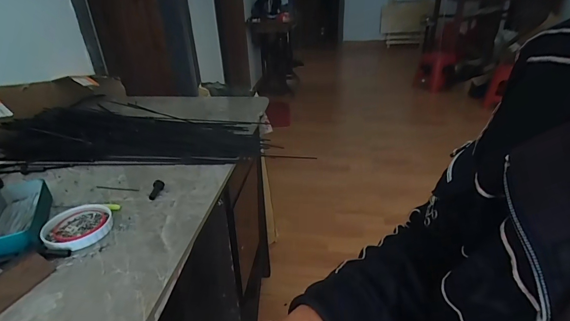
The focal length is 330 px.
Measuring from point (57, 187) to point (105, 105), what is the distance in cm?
47.1

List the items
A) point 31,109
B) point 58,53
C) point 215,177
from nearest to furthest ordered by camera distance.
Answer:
point 215,177 < point 31,109 < point 58,53

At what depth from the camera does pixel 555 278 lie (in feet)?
0.55

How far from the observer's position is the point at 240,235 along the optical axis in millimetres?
1567

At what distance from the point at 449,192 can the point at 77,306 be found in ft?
1.34

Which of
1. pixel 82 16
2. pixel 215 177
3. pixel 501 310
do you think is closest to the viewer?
pixel 501 310

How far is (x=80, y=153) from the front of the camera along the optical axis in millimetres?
711

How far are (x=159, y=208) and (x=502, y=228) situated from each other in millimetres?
475

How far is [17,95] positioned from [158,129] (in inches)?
18.95

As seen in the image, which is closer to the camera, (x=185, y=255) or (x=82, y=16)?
(x=185, y=255)

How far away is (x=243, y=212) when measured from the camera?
1.53 meters

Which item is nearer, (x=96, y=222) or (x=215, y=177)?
(x=96, y=222)

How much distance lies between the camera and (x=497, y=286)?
0.20 meters

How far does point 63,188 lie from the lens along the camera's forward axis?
60.9 cm

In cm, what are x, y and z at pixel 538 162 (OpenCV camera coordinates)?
(13.6, 0.1, 17.8)

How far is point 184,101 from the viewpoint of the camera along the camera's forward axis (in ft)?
3.55

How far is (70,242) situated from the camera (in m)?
0.46

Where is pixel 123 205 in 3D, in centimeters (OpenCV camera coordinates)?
(-26.8, 7.5, 55.2)

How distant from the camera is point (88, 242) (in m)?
0.46

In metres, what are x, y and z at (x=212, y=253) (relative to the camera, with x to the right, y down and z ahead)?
(-0.200, 0.258, 0.919)

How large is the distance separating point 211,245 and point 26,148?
486mm

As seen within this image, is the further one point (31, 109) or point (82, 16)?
point (82, 16)

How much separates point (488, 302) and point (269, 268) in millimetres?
1264
